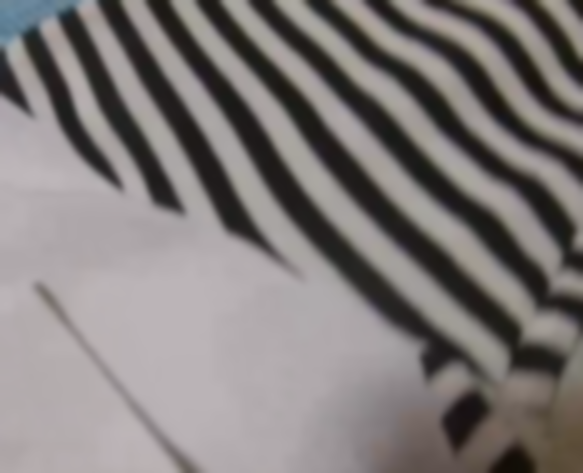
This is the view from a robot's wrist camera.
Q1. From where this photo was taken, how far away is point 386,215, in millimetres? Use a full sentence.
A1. Relative to the camera, point 386,215 sits at a depth of 187 millimeters.

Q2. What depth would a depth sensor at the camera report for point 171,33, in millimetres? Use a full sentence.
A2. Point 171,33 sits 237 millimeters from the camera.

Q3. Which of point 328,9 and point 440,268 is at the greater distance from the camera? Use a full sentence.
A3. Of the two, point 328,9 and point 440,268, the farther is point 328,9.

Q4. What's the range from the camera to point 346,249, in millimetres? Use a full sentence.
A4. Point 346,249 sits 186 millimeters from the camera.

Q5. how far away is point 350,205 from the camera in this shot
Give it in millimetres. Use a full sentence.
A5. In this image, the depth of point 350,205 is roughly 193 millimeters.

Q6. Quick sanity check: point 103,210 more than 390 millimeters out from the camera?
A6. Nope

